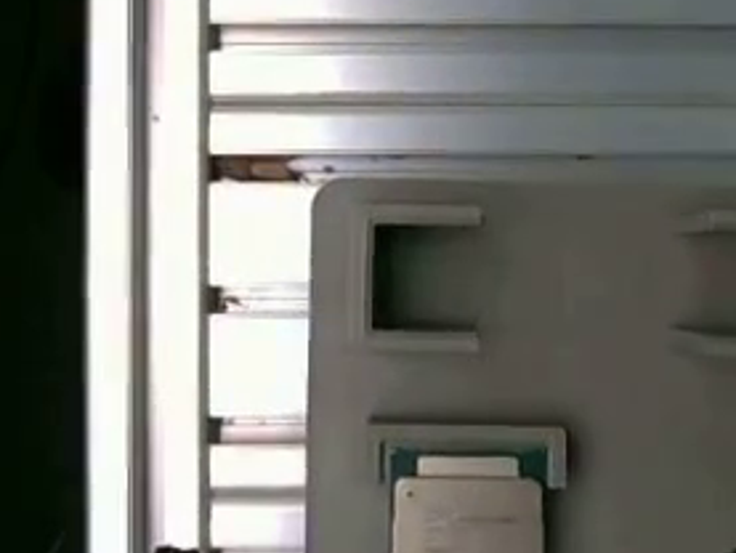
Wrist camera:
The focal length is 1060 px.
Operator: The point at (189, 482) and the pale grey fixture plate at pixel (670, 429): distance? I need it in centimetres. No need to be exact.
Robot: 15cm.
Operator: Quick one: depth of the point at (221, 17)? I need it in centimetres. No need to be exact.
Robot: 32cm.
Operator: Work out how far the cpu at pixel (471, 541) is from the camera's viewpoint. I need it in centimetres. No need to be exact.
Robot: 30cm.
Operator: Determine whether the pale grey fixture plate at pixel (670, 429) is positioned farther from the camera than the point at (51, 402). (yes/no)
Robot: No.
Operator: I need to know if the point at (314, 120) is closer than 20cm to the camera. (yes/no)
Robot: No.
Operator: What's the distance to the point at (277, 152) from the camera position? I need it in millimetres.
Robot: 324mm.
